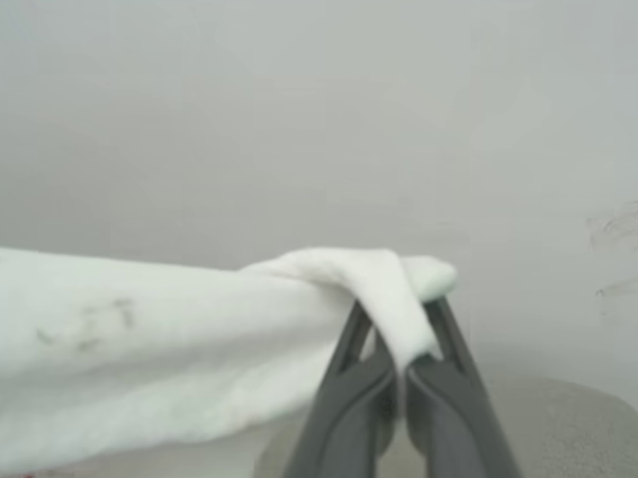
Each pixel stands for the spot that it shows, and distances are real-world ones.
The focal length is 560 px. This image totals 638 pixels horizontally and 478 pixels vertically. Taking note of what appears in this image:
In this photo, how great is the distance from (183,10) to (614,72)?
386 millimetres

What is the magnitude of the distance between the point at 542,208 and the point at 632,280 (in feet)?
0.505

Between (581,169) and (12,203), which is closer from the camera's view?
(581,169)

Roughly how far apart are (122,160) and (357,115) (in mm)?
245

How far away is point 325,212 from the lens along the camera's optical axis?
59.0 centimetres

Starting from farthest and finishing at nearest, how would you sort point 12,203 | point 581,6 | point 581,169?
1. point 12,203
2. point 581,169
3. point 581,6

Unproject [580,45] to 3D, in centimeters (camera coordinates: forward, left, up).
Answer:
(46.2, -23.1, 17.2)

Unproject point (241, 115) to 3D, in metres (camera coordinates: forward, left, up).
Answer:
(0.543, 0.071, 0.118)

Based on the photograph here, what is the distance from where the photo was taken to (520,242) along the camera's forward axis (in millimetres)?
579

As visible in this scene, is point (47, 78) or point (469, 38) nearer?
point (469, 38)

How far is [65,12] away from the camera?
0.515 metres

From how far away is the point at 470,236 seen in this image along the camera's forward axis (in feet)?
1.909

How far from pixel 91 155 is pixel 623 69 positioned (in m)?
0.521

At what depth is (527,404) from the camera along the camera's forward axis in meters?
0.488

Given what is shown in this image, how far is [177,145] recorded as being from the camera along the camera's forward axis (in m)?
0.571

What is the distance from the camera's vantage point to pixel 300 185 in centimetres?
57.6

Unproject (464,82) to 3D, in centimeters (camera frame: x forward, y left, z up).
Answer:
(49.4, -13.4, 14.4)

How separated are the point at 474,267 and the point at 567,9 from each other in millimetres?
278

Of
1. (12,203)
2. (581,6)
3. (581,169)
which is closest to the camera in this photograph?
(581,6)

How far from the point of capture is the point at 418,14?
469 mm

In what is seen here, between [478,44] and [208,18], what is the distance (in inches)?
9.34

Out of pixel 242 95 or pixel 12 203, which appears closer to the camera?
pixel 242 95

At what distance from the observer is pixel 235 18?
1.626 feet
